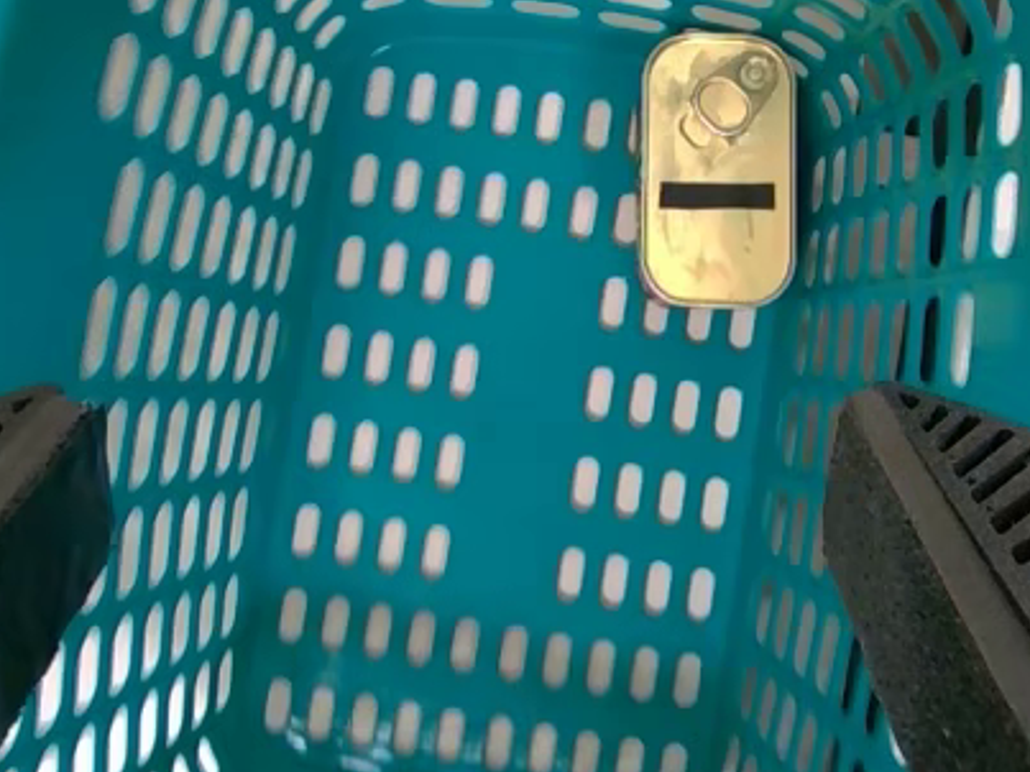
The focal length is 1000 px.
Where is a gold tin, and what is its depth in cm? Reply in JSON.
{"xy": [722, 108], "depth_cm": 34.8}
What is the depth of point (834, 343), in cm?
31.9
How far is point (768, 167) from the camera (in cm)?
34.7
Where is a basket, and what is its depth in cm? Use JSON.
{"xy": [461, 653], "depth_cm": 35.9}
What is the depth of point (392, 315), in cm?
36.2
